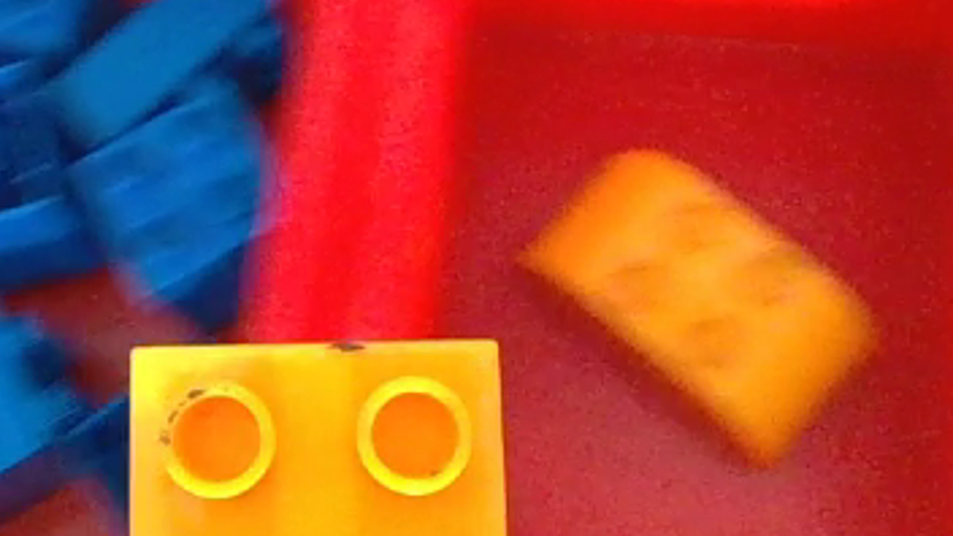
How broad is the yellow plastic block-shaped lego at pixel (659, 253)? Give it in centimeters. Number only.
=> 3.3
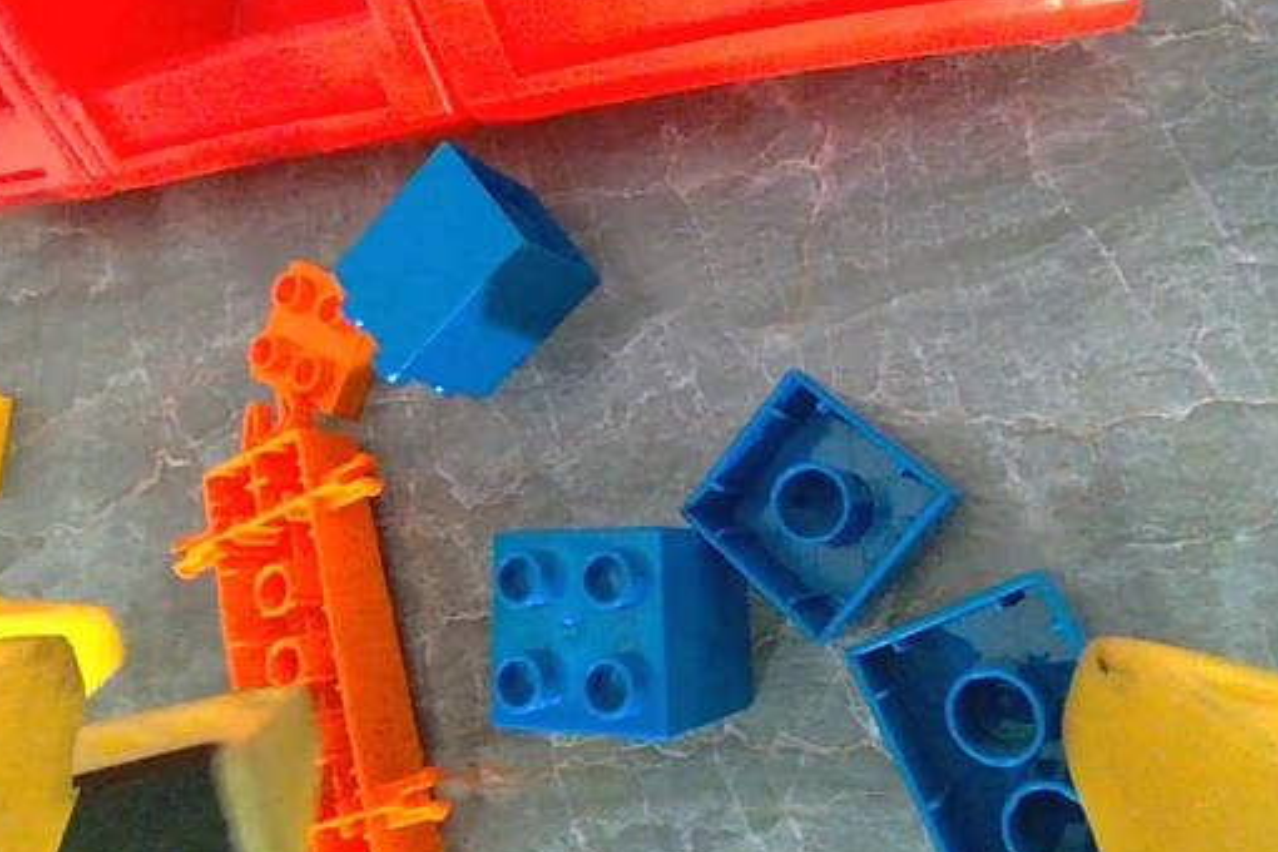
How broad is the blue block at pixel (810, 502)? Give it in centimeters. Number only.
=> 3.3
